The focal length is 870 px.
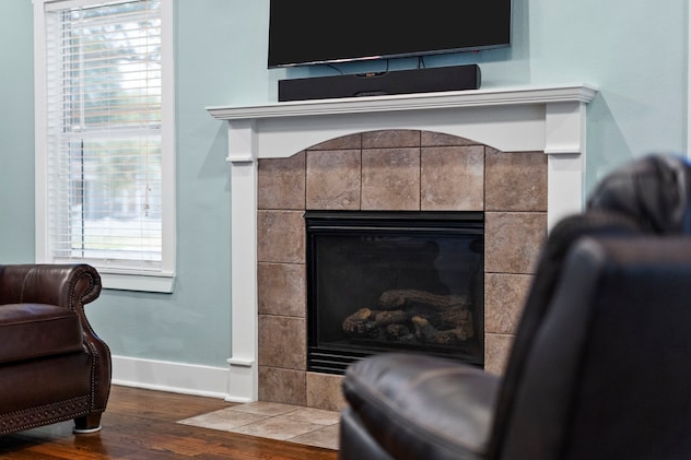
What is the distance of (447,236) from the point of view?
3.83 m

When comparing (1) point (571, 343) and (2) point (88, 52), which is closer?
(1) point (571, 343)

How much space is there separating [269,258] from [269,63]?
947mm

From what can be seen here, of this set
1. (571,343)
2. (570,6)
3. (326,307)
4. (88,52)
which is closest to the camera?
(571,343)

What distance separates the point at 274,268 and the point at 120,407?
0.99 metres

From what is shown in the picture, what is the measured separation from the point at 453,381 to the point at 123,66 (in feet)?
12.6

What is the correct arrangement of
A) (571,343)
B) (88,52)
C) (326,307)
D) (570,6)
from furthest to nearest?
(88,52), (326,307), (570,6), (571,343)

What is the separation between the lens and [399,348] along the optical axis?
13.1 feet

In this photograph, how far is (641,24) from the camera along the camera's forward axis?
3421mm

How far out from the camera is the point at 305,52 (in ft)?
13.5

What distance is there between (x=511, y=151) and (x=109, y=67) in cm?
243

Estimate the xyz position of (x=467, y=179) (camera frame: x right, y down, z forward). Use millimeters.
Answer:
(524, -216, 3742)

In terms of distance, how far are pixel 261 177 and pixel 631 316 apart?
10.8 feet

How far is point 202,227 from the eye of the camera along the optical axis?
452cm

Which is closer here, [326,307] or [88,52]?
[326,307]

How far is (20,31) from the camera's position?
17.0 ft

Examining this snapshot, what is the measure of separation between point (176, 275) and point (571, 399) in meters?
3.70

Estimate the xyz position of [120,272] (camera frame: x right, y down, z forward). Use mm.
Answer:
(-1236, 235, 4790)

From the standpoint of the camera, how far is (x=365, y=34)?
3.97 metres

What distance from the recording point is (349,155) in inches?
159

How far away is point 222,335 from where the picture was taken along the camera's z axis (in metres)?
4.48

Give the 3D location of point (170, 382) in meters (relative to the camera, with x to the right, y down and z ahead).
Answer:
(-0.93, 0.81, 4.63)
